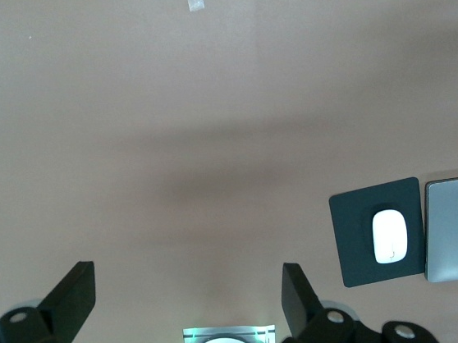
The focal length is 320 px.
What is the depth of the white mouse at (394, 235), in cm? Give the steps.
Physical span ≈ 5.8 cm
Endpoints: (374, 237), (406, 235)
Span in pixels = √((406 − 374)² + (237 − 235)²) = 32 px
Depth = focal length × physical span / span in pixels = 320 × 5.8 / 32 = 58.0 cm
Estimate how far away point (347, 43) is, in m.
0.510
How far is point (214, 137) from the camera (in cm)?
56.0
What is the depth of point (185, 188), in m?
0.587
